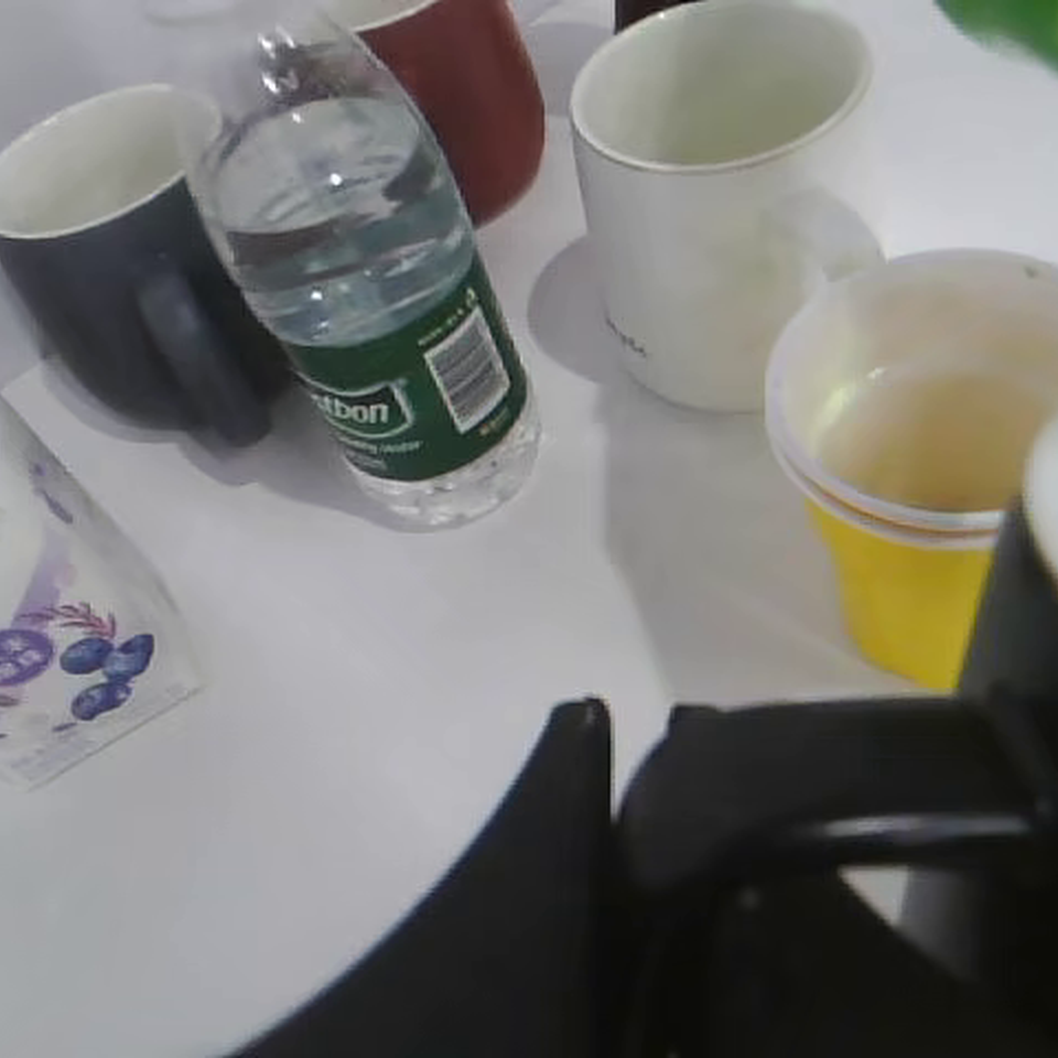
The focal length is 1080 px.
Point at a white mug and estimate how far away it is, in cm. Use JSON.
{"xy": [708, 190], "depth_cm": 27.3}
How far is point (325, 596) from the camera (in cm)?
32.1
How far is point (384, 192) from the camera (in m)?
0.250
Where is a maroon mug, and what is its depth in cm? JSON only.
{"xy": [466, 91], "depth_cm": 38.8}
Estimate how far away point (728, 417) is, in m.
0.334
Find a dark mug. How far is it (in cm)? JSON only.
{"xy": [115, 245], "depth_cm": 31.3}
